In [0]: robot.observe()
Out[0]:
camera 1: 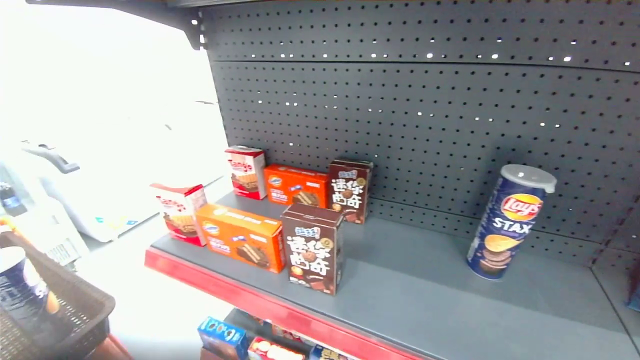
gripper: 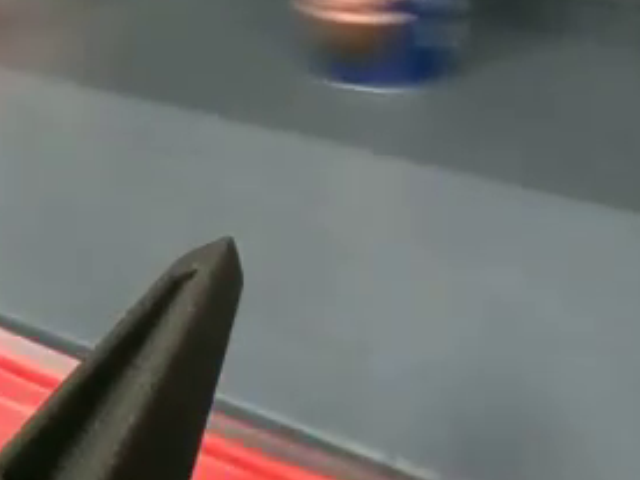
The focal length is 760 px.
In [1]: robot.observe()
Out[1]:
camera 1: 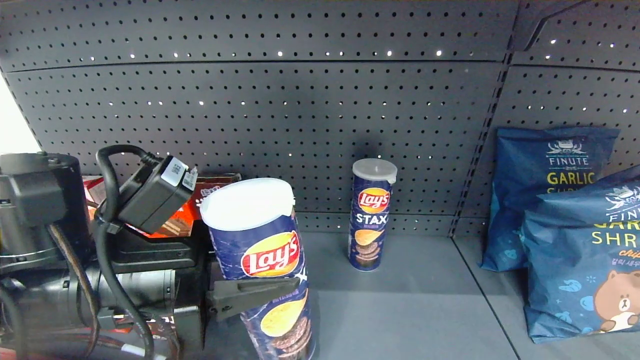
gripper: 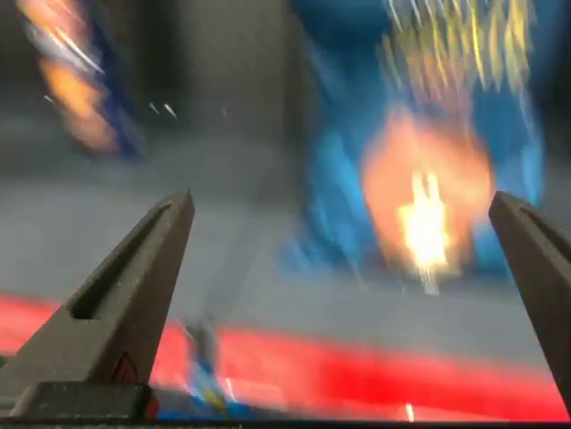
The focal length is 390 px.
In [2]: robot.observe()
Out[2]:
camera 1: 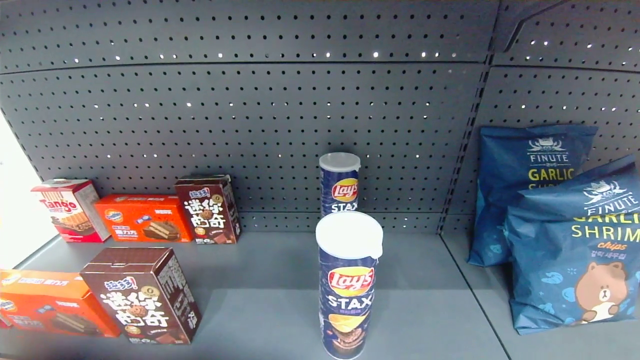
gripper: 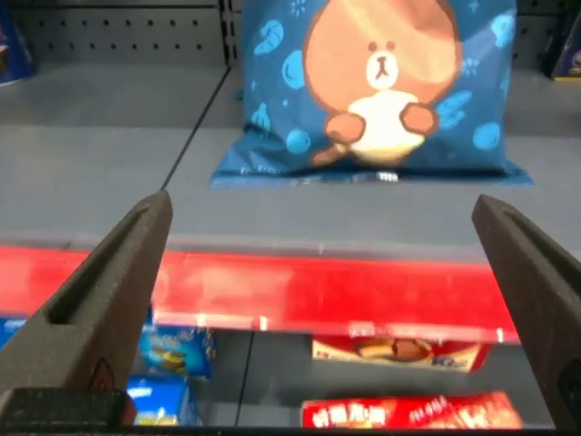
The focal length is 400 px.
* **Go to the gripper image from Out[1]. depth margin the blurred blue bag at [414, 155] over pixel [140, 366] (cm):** 14.7
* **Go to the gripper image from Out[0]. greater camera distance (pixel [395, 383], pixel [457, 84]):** pixel [457, 84]
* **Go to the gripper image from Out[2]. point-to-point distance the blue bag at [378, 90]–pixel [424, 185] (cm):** 7.2
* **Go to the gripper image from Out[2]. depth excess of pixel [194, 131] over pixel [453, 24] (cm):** 11.8
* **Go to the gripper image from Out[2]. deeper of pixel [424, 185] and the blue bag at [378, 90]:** pixel [424, 185]
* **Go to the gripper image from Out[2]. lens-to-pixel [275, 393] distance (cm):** 56.1
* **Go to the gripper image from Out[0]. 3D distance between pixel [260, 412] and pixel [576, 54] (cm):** 25.9
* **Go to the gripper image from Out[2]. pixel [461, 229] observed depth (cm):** 21.7
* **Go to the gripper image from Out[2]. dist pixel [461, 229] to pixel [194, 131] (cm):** 21.7
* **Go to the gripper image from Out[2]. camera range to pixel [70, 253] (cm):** 22.4
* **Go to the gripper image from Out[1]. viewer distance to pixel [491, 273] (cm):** 25.9
